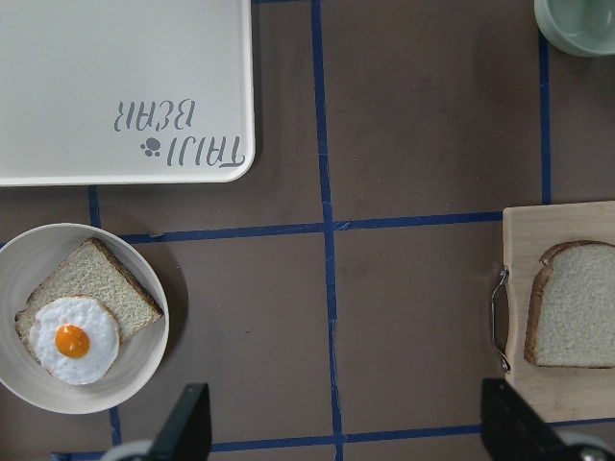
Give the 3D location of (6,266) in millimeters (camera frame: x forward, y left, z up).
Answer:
(449, 306, -36)

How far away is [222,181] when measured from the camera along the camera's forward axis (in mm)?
458

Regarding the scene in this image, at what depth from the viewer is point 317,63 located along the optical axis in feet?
1.508

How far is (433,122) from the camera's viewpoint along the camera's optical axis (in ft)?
1.536

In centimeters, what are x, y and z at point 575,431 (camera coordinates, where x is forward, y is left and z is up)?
(50.2, -30.0, -22.8)

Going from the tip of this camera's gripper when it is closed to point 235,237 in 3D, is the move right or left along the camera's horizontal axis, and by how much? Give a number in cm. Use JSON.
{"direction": "left", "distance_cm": 9.0}

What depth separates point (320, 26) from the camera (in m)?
0.456

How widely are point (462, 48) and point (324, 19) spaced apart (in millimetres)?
146

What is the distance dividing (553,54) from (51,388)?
0.632m

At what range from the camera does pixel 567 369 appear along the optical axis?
48.2cm

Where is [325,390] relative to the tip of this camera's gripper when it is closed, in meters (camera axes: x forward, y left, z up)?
(0.332, -0.006, -0.119)

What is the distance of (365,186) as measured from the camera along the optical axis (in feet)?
1.551

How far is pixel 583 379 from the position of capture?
19.02 inches

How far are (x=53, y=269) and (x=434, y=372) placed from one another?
16.66 inches

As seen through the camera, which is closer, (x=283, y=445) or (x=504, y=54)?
(x=504, y=54)

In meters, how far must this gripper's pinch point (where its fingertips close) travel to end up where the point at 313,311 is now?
0.325

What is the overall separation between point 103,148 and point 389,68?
12.07 inches

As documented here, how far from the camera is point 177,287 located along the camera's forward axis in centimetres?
47.7

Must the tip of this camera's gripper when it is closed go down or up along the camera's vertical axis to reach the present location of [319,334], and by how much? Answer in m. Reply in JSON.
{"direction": "down", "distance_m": 0.056}

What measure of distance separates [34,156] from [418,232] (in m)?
0.408

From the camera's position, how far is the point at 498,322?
1.609 ft

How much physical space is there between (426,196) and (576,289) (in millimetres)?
182

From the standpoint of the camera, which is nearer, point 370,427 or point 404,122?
point 404,122

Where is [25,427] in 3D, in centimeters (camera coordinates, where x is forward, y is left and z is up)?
(48.8, 31.2, -21.7)
